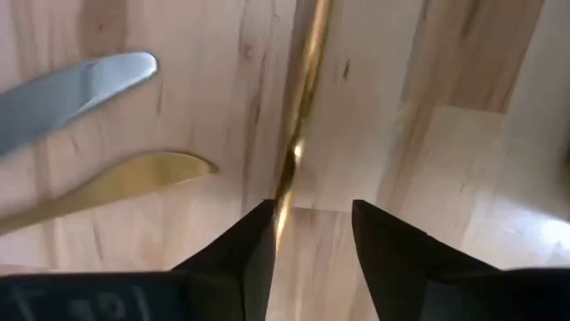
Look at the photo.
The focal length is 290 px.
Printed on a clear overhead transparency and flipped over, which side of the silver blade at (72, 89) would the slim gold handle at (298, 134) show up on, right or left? Left
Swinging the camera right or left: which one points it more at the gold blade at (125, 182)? Left
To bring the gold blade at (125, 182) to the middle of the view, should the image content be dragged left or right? Right
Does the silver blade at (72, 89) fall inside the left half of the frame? Yes
